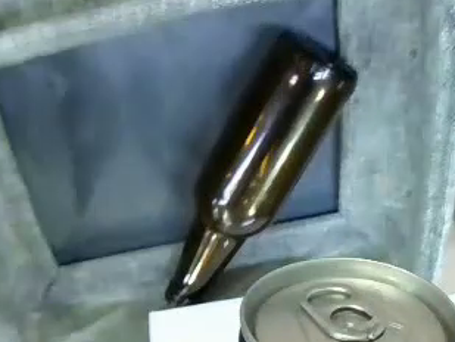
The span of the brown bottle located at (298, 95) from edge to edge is 51 millimeters.
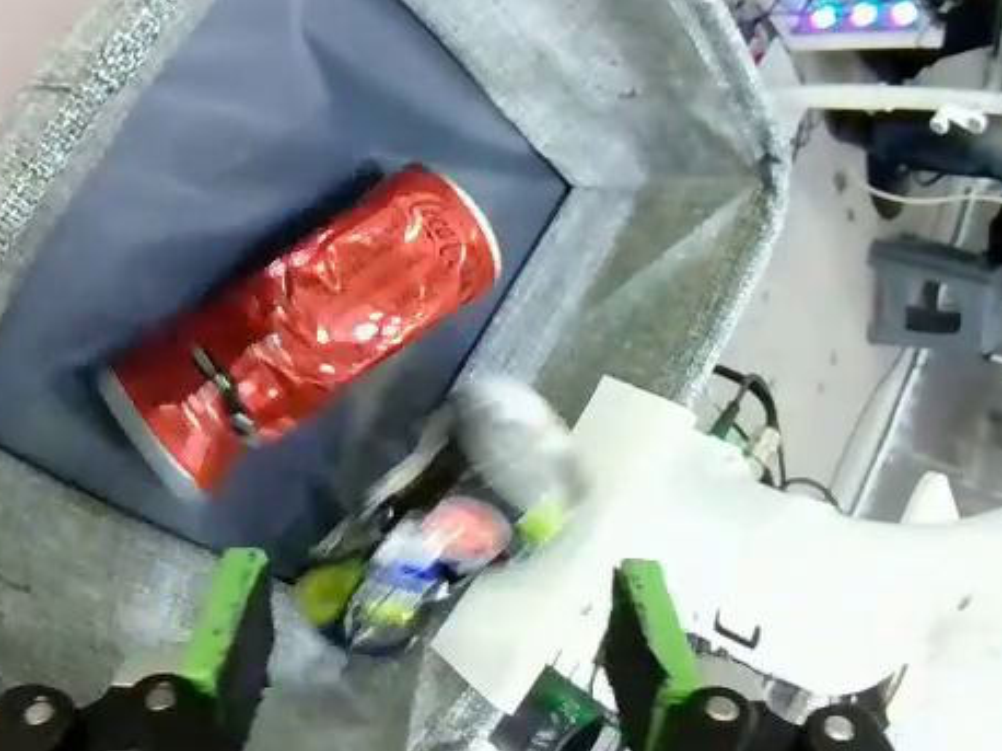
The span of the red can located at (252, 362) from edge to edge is 43 millimeters.
